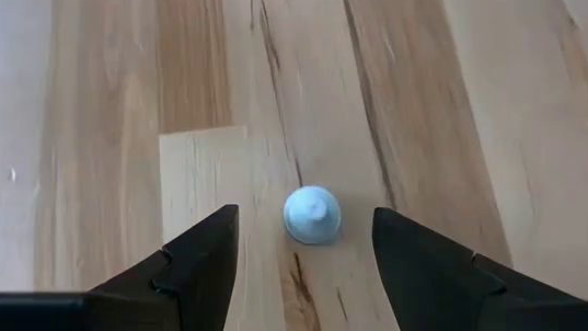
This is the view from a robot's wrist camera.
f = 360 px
**i need the depth for the spot at (491, 197)
(in cm) Round it.**
14

**distance the spot at (491, 197) and the spot at (166, 43)
(in cm) Round it.**
15

**How far away from the viewer does the spot at (265, 128) sit? (in cm) Round it.**
15

**Where along the depth axis is the spot at (91, 171), counting from the camera? (in cm) Round it.**
15

